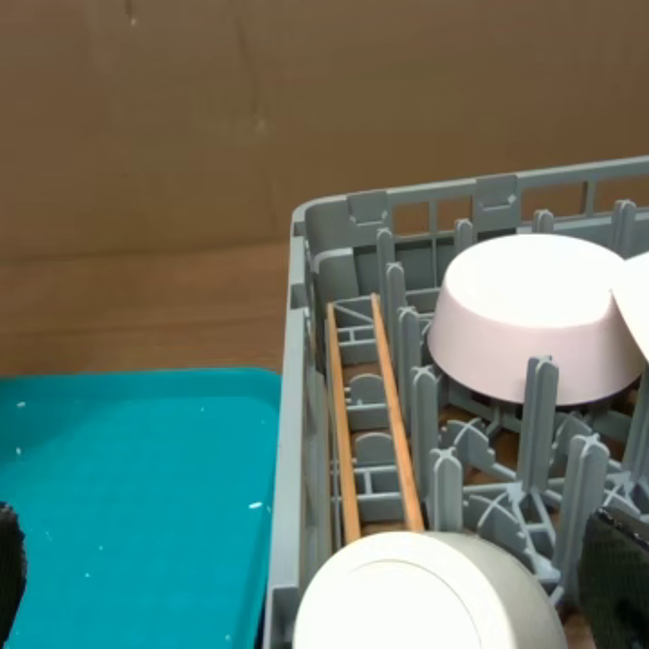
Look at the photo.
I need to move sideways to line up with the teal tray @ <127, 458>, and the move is 11cm to the left.
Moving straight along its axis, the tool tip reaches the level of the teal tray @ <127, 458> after 23cm.
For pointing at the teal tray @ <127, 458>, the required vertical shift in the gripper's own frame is down.
